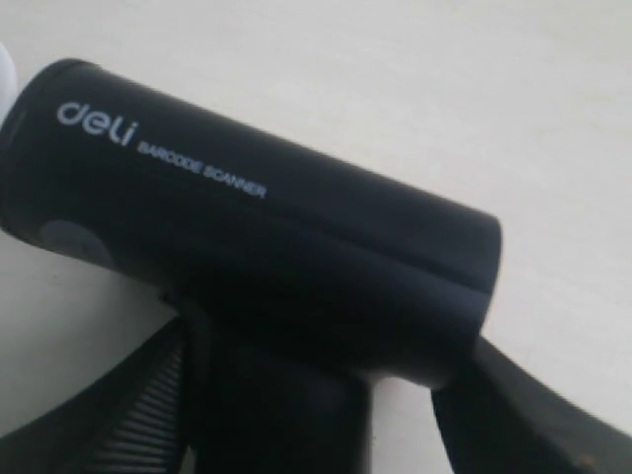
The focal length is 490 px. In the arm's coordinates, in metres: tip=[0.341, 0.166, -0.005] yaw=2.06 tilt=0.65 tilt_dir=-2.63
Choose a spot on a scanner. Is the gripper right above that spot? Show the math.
Scanner: at (248, 238)
Where the gripper would land: (312, 346)
Error right in the picture ~ -0.012 m
Error up in the picture ~ 0.018 m
Picture right, in the arm's axes = (cos(yaw), sin(yaw)) = (cos(2.06), sin(2.06)) = (-0.470, 0.883)
Picture up, in the arm's axes = (-sin(yaw), cos(yaw)) = (-0.883, -0.470)
Move = error right * picture right + error up * picture up = -0.012 * (-0.470, 0.883) + 0.018 * (-0.883, -0.470) = (-0.010, -0.019) m
Goal = tip + move = (0.341, 0.166) + (-0.010, -0.019) = (0.331, 0.147) m
Distance to move = sqrt((-0.010)**2 + (-0.019)**2) = 0.021 m
Lined up (within 0.02 m)? 0.021 >= 0.02, so no
